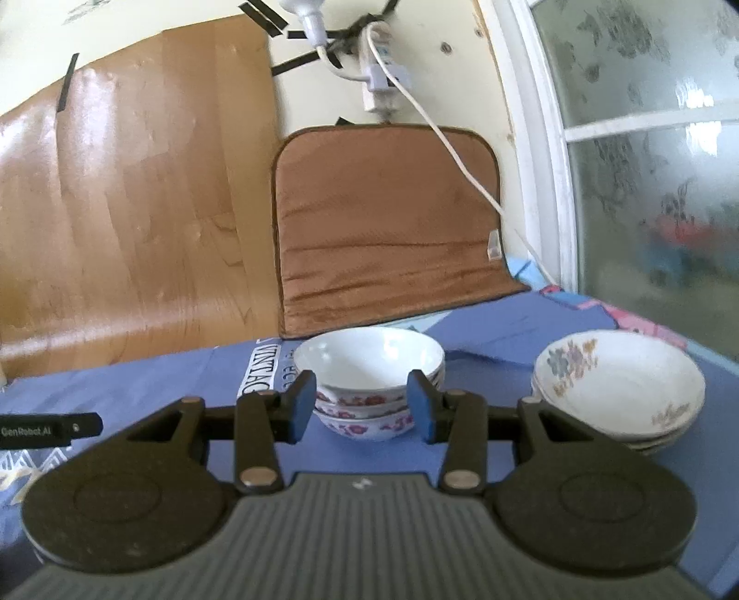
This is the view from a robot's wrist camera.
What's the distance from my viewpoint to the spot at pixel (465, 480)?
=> Depth: 5.5 centimeters.
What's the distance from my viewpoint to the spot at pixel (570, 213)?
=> Depth: 50.6 centimeters.
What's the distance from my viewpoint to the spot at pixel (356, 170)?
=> Depth: 49.0 centimeters.
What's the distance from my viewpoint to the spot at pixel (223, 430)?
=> Depth: 8.3 centimeters.
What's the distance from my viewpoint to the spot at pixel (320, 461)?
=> Depth: 18.8 centimeters.
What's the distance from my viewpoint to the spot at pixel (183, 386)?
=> Depth: 32.7 centimeters.
